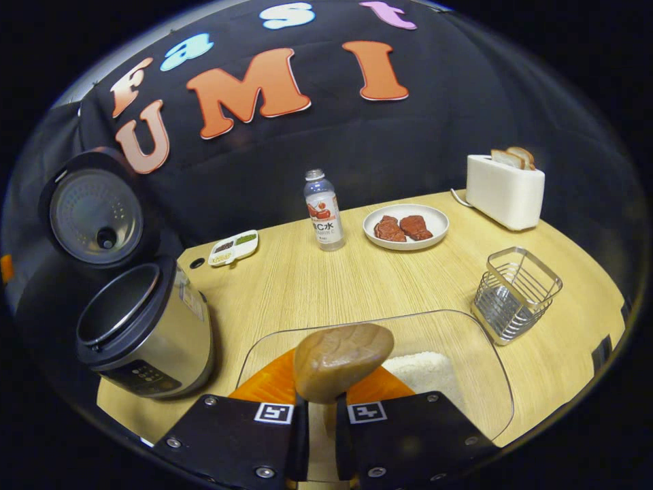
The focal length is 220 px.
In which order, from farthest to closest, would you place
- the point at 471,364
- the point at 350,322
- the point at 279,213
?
the point at 279,213 → the point at 350,322 → the point at 471,364

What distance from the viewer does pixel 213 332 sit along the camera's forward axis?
0.325 m

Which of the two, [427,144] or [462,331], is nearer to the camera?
[462,331]

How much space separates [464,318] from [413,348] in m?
0.090

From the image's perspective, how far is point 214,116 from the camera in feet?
1.655

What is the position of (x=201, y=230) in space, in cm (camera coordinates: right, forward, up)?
(-49.3, 76.0, 6.8)

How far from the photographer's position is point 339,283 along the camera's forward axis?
1.265ft

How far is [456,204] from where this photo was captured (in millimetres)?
561

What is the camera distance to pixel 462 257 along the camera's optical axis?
0.358 m

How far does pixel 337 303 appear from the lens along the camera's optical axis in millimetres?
342

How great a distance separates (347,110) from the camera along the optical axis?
0.534m

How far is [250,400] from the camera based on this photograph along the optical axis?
7.0cm

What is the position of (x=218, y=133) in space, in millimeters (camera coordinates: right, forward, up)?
(-335, 544, 405)

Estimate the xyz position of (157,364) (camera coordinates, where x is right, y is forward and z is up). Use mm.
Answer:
(-189, 153, -152)

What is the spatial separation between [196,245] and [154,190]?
32.5 centimetres

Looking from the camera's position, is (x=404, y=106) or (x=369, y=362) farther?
(x=404, y=106)

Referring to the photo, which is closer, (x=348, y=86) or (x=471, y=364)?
(x=471, y=364)

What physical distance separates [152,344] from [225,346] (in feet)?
0.509

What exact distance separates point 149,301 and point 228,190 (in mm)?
574

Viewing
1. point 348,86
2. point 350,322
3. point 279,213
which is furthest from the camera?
point 279,213

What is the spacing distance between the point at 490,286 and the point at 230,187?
0.750m

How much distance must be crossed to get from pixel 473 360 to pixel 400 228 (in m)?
0.361

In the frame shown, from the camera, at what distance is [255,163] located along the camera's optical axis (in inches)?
24.50
